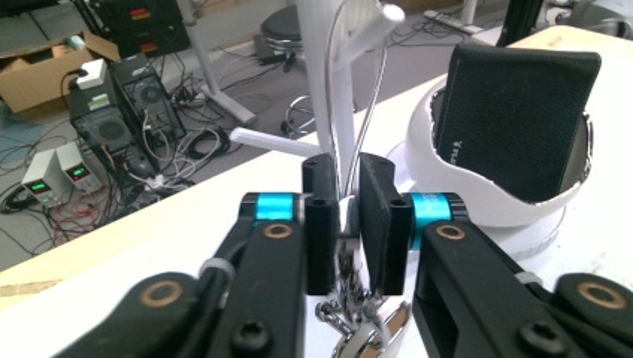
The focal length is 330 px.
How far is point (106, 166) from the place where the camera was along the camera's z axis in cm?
129.3

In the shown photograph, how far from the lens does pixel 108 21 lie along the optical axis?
85.17 inches

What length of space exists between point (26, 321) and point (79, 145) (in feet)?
4.632

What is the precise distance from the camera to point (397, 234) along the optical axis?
8.0cm

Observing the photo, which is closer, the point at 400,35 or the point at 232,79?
the point at 232,79

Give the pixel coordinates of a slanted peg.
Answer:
(379, 21)

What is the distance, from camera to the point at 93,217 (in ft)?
4.316

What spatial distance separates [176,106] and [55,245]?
0.877m

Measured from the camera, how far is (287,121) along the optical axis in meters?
1.468

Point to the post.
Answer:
(321,82)

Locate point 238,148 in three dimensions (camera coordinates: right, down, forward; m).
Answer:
(-0.366, -0.143, 1.508)

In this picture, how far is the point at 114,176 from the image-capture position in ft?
4.313

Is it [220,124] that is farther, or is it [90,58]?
[90,58]

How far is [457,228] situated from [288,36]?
103.7 cm

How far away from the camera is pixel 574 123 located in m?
0.229

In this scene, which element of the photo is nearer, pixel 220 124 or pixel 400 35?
pixel 220 124

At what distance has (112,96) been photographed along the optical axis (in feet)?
4.097

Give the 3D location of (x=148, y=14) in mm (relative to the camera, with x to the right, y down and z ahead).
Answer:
(-1171, -1150, 2238)

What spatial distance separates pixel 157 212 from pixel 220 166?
1079 mm
